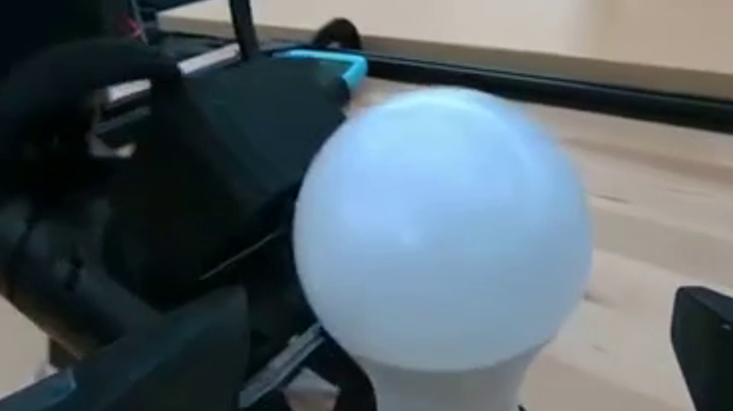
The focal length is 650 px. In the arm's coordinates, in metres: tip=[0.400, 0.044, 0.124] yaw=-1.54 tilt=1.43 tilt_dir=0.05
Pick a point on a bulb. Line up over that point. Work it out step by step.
Bulb: pixel (441, 219)
Where the gripper would land: (468, 306)
Error right in the picture ≈ -0.002 m
Error up in the picture ≈ 0.001 m
Picture right, in the arm's axes = (cos(yaw), sin(yaw)) = (cos(-1.54), sin(-1.54)) = (0.031, -1.000)
Picture up, in the arm's axes = (-sin(yaw), cos(yaw)) = (1.000, 0.031)
Move = error right × picture right + error up × picture up = -0.002 × (0.031, -1.000) + 0.001 × (1.000, 0.031) = (0.001, 0.002) m
New position = tip + move = (0.400, 0.044) + (0.001, 0.002) = (0.401, 0.046) m
Distance to move = √(0.001² + 0.002²) = 0.002 m
Lined up already (within 0.02 m)? 0.002 < 0.02, so yes
